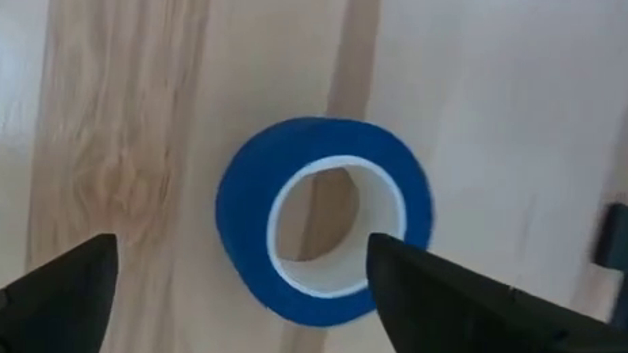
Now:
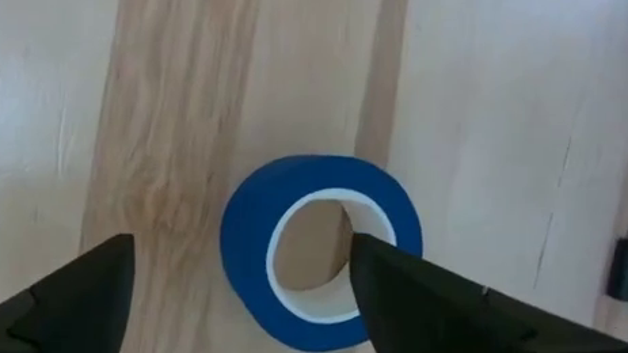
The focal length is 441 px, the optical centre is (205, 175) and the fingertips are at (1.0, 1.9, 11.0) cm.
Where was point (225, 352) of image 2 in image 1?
[192, 332]
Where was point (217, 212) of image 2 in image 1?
[177, 188]
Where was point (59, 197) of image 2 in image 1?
[1, 181]
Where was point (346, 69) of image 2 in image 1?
[318, 24]
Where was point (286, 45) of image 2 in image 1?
out of view
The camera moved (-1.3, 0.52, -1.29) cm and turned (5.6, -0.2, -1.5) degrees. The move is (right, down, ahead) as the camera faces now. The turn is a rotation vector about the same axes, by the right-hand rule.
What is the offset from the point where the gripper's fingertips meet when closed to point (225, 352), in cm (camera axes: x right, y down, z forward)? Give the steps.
Same point in image 1: (192, 332)
Lens distortion: small
With the camera's turn undone = (192, 332) rotated by (-5.6, 0.2, 1.5) degrees = (188, 382)
Shift in x = 188 - 225 = -37 px
Pixels from centre = 188 - 205 = -17 px
Depth = (focal length * move right - pixels from centre * move ahead) / shift = (441 * (-1.3) - (-17) * (-1.29)) / (-37) = (-573.3 - 21.93) / (-37) = -595.23 / (-37) = 16.1 cm
Right of the camera = (x - centre x) * depth / focal length = (225 - 205) * 16.1 / 441 = 0.7 cm
Down from the camera = (y - centre y) * depth / focal length = (352 - 175) * 16.1 / 441 = 6.5 cm
From the fingertips = (right, down, depth) - fingertips = (0.7, 6.5, 16.1) - (1.0, 1.9, 11.0) = (-0.3, 4.6, 5.1) cm
Between the fingers? no
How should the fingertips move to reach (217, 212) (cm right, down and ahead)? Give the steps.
Same point in image 1: (177, 188)
Lens distortion: small
With the camera's turn undone = (177, 188) rotated by (-5.6, 0.2, 1.5) degrees = (177, 231)
Shift in x = 177 - 217 = -40 px
Pixels from centre = 177 - 205 = -28 px
Depth = (focal length * move right - pixels from centre * move ahead) / shift = (441 * (-1.3) - (-28) * (-1.29)) / (-40) = (-573.3 - 36.12) / (-40) = -609.42 / (-40) = 15.2 cm
Right of the camera = (x - centre x) * depth / focal length = (217 - 205) * 15.2 / 441 = 0.4 cm
Down from the camera = (y - centre y) * depth / focal length = (212 - 175) * 15.2 / 441 = 1.3 cm
From the fingertips = (right, down, depth) - fingertips = (0.4, 1.3, 15.2) - (1.0, 1.9, 11.0) = (-0.6, -0.6, 4.2) cm
Between the fingers? no
